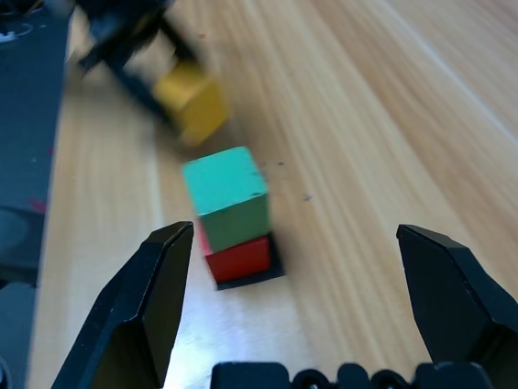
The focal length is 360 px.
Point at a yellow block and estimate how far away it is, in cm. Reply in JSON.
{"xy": [190, 94], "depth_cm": 27.9}
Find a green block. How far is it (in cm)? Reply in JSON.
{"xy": [228, 193], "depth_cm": 20.1}
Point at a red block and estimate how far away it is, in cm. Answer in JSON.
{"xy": [247, 259], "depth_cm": 23.7}
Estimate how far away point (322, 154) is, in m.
0.315
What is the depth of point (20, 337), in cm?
101.3
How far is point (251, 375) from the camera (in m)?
0.061
